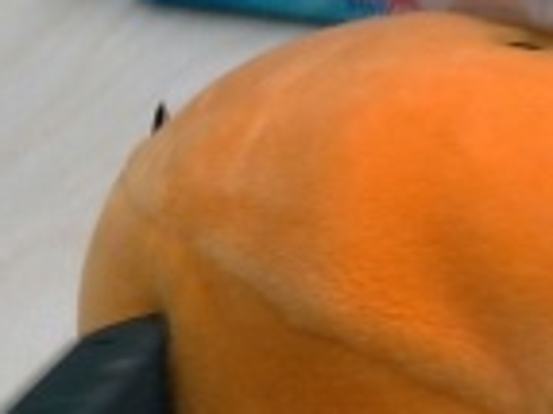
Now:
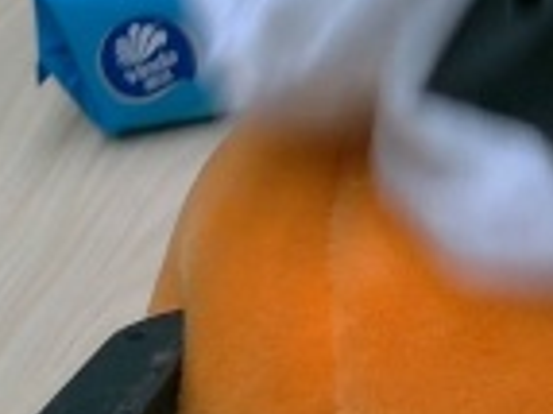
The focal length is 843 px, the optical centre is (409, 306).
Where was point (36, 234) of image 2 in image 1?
[51, 69]
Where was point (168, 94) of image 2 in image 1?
out of view
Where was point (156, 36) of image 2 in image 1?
out of view
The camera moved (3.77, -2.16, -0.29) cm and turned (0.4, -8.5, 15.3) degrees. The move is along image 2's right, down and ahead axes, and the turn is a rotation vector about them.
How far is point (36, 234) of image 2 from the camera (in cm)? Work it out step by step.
In image 1: (51, 69)
Lens distortion: small
Without the rotation = (51, 69) rotated by (-0.4, 8.5, -15.3) degrees = (145, 169)
Disparity in x = 145 − 36 = 109 px
Pixels from centre = 145 − 409 = -264 px
Depth = (focal length × move right − pixels from centre × move ahead) ÷ disparity = (843 × 3.77 − (-264) × (-0.29)) ÷ 109 = (3178.11 − 76.56) ÷ 109 = 3101.55 ÷ 109 = 28.5 cm
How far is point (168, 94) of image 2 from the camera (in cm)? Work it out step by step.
In image 1: out of view, so can't triangulate
Depth by eye ≈ 29.4 cm
